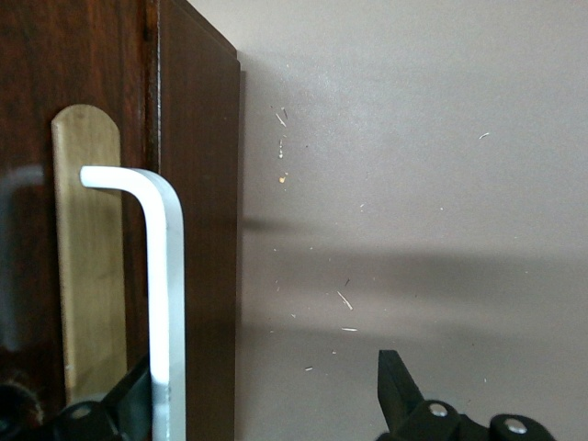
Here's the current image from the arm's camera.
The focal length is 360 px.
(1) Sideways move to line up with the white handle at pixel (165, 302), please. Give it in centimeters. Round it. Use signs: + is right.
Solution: -3
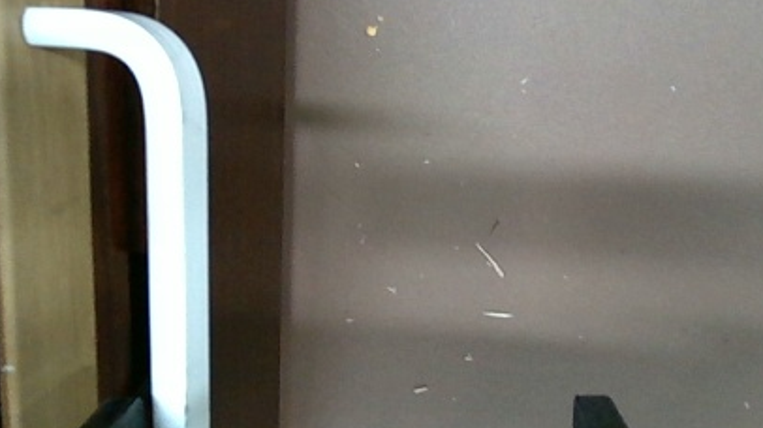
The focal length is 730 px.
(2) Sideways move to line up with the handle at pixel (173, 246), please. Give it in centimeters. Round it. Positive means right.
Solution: -3
